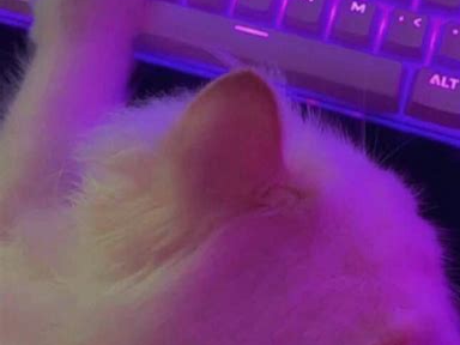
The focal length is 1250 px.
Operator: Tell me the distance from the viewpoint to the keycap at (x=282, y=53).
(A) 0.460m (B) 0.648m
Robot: (A)
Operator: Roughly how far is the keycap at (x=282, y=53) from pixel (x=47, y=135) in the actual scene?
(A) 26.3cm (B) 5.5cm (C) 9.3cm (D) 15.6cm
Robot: (C)
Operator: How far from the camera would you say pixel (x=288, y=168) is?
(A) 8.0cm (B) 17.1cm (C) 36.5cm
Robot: (C)
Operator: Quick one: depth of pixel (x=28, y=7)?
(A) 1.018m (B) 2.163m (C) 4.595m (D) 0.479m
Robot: (D)
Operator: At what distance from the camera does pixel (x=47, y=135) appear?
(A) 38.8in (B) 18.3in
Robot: (B)
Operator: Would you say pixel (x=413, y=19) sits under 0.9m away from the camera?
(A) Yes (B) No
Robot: (A)
